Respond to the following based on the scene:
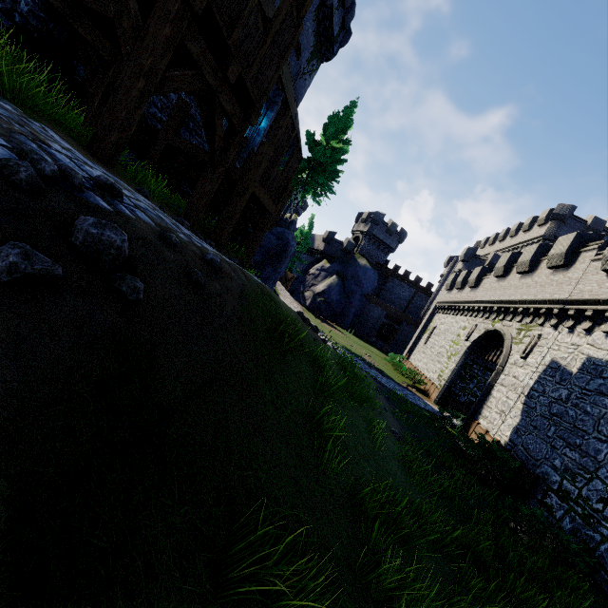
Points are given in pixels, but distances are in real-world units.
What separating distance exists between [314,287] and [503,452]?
1269 inches

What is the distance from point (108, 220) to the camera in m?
2.17

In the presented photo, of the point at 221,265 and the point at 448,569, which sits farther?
the point at 448,569

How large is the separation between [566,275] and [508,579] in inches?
578

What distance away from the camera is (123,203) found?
272 cm

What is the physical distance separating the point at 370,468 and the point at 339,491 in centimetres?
200

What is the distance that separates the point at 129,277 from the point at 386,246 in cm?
4813

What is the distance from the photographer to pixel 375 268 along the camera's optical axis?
4800cm

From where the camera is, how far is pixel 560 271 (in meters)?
15.9

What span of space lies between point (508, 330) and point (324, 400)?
17910mm

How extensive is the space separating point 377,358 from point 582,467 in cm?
2006

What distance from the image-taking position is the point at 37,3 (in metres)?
7.80

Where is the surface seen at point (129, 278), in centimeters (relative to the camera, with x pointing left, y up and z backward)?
(109, 16, -190)

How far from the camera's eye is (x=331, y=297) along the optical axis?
133 ft

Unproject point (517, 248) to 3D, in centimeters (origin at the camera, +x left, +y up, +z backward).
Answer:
(-2675, 697, -3812)

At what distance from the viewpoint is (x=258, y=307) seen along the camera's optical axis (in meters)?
4.11

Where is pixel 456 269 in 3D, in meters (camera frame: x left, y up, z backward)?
(-20.89, 4.75, -41.66)

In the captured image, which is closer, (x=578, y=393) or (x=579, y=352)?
(x=578, y=393)

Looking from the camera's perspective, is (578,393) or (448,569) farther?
(578,393)

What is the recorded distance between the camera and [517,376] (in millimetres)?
15477

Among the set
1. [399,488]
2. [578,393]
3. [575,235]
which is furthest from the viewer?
[575,235]

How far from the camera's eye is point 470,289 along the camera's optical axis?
26.6 metres

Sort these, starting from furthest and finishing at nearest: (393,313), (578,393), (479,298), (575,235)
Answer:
(393,313) → (479,298) → (575,235) → (578,393)
